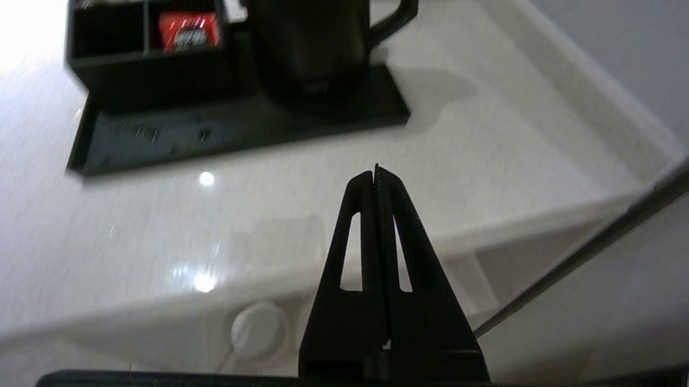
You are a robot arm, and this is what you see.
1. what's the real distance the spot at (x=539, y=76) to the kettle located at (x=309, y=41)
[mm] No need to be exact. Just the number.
301
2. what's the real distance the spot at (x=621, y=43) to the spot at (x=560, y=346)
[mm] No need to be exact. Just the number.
495
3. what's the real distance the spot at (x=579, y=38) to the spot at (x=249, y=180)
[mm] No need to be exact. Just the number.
407
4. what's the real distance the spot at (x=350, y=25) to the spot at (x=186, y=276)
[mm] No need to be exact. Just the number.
274
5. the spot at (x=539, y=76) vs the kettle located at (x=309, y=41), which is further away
spot at (x=539, y=76)
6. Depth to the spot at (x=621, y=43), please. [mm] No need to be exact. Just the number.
349
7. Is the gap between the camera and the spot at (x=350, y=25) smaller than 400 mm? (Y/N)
Y.
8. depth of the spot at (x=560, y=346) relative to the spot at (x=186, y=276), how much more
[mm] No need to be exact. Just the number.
312
